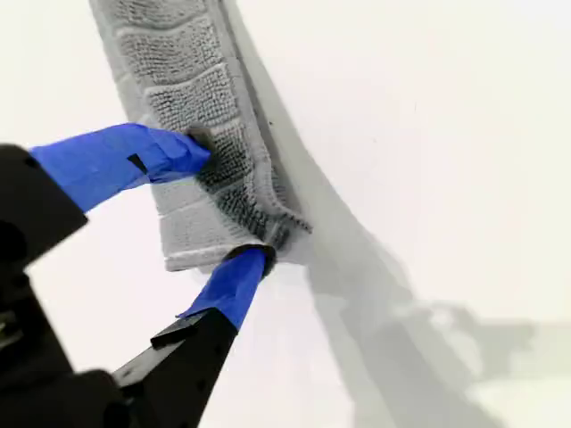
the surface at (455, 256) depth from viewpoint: 143 millimetres.
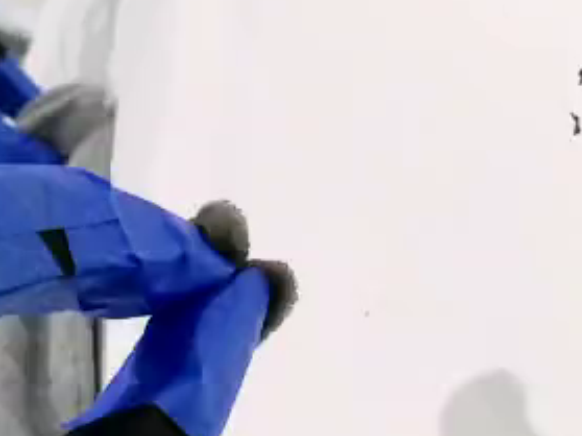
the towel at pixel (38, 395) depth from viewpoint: 344 millimetres.
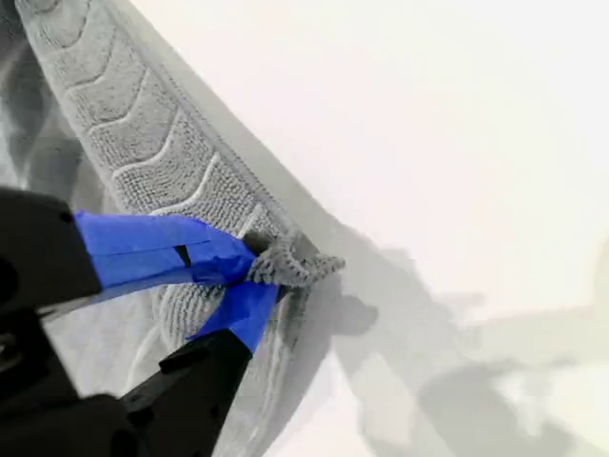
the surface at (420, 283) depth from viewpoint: 157 millimetres.
